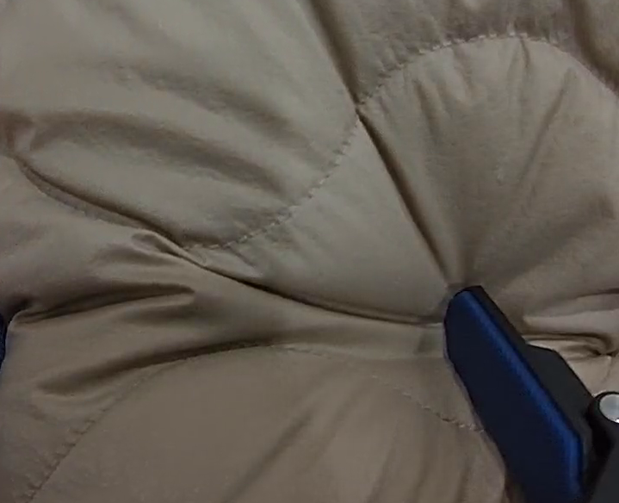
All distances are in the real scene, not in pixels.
- Point [221, 52] and point [611, 369]: distance? Round it.
- Just about 11 cm.
- Okay, point [89, 69] versus point [611, 369]: which one's closer to the camera?
- Point [89, 69] is closer.
- Say the depth of point [251, 109]. Round it.
- Point [251, 109] sits about 9 cm away.
- What is the Euclidean distance between point [201, 126] and point [417, 285]? Round it.
- ~5 cm
- how far point [399, 65] from point [89, 69]
Round it.
- The distance is about 6 cm.
- How far back from the lens is point [399, 65]? Round it.
- Depth: 9 cm.
- Depth estimate for point [417, 285], please. Round it.
- Somewhere near 10 cm.
